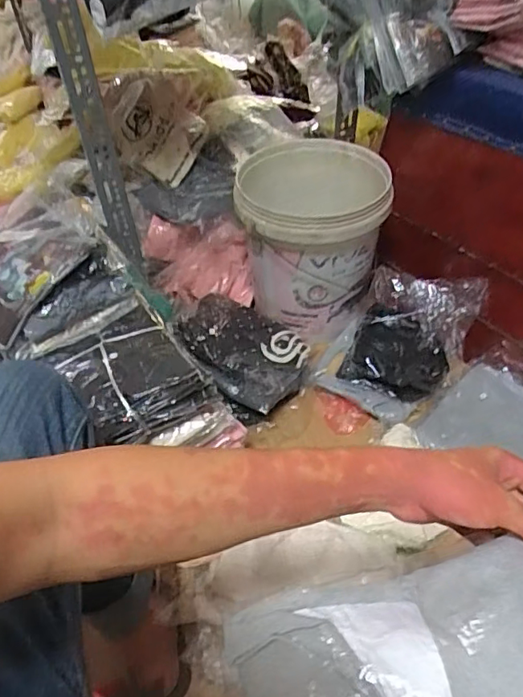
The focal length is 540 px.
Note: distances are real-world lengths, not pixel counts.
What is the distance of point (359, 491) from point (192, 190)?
3.241 ft

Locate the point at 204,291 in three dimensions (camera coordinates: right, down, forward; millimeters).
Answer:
(-133, -134, 1245)

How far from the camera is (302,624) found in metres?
0.360

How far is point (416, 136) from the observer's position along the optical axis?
1.032 metres

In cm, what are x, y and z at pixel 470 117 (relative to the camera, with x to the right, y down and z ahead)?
(36.3, -40.2, 94.4)

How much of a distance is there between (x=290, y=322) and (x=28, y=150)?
104.7 centimetres

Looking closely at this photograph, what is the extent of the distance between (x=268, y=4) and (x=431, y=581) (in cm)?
243.1

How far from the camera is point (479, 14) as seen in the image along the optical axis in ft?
2.740

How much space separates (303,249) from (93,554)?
75.2cm

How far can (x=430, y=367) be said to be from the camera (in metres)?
1.046

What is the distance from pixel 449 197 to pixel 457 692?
922 mm

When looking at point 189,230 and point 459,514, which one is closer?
point 459,514

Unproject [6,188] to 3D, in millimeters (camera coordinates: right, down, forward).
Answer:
(-625, -393, 1298)

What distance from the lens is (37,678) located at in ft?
1.352

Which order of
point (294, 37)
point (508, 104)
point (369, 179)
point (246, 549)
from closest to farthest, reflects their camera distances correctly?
point (246, 549), point (508, 104), point (369, 179), point (294, 37)

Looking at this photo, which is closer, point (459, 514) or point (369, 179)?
point (459, 514)

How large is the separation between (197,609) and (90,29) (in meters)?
1.561

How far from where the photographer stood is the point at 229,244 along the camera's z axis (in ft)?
4.042

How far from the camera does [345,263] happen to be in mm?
1024

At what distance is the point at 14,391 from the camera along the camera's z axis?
0.516m

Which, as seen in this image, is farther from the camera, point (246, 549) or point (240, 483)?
point (246, 549)

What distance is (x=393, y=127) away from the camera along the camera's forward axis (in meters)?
1.050

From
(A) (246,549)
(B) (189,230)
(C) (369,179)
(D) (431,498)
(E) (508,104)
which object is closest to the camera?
(D) (431,498)
